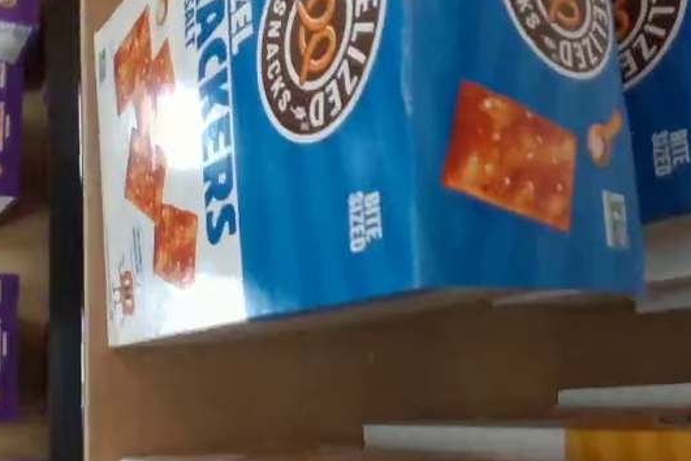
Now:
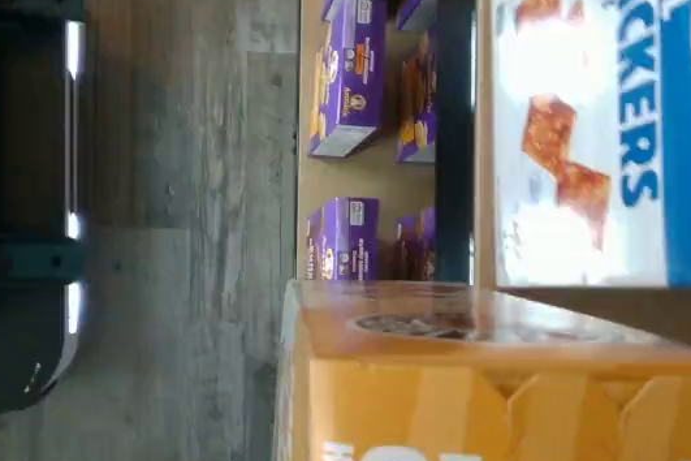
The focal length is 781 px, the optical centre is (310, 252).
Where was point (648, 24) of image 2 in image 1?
[222, 60]
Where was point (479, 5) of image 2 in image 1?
[83, 52]
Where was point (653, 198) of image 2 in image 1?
[233, 232]
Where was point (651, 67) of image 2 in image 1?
[226, 101]
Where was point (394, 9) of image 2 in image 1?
[39, 78]
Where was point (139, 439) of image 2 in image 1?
out of view
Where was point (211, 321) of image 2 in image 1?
out of view
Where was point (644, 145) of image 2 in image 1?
[223, 179]
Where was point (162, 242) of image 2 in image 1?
out of view
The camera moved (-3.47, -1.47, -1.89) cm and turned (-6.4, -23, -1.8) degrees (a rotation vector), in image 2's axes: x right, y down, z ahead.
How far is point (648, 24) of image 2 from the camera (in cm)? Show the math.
Same point in image 1: (222, 60)
Lens distortion: small
Corrected for the turn = (222, 60) rotated by (6.4, 23, 1.8) degrees = (554, -44)
Shift in x = 554 - 648 = -94 px
Pixels from centre = 554 - 310 = 244 px
Depth = (focal length * move right - pixels from centre * move ahead) / shift = (781 * (-3.47) - 244 * (-1.89)) / (-94) = (-2710.07 - (-461.16)) / (-94) = -2248.91 / (-94) = 23.9 cm
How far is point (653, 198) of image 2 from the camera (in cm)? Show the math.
Same point in image 1: (233, 232)
Lens distortion: small
Corrected for the turn = (233, 232) rotated by (6.4, 23, 1.8) degrees = (558, 143)
Shift in x = 558 - 653 = -95 px
Pixels from centre = 558 - 310 = 248 px
Depth = (focal length * move right - pixels from centre * move ahead) / shift = (781 * (-3.47) - 248 * (-1.89)) / (-95) = (-2710.07 - (-468.72)) / (-95) = -2241.35 / (-95) = 23.6 cm
